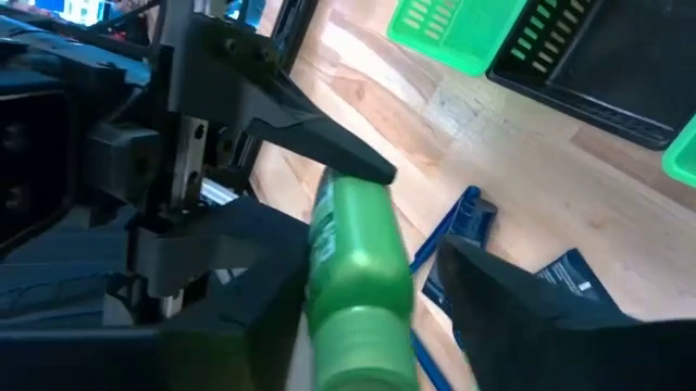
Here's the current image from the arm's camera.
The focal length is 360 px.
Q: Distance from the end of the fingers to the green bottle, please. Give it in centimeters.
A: 3.3 centimeters
